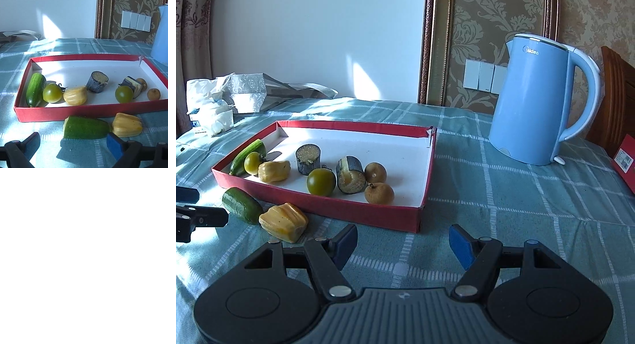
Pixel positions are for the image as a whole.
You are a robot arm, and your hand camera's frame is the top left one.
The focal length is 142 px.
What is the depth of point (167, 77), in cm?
35.9
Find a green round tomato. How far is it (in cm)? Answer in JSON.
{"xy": [52, 93], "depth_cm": 23.8}
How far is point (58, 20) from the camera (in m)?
0.652
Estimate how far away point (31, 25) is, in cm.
66.3
